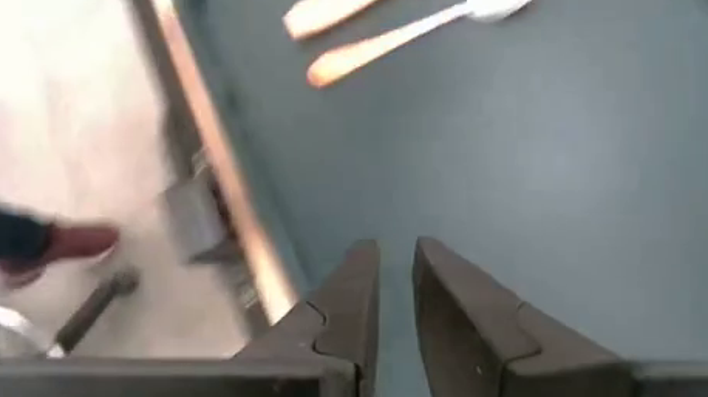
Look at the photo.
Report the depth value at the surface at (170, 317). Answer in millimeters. 1091mm
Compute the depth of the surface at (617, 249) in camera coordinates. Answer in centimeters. 31.0cm
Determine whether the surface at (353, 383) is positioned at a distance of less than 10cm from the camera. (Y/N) Y
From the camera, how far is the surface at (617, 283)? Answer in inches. 12.1in
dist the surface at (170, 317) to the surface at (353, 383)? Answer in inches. 44.8in
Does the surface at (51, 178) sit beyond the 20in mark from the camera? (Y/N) Y
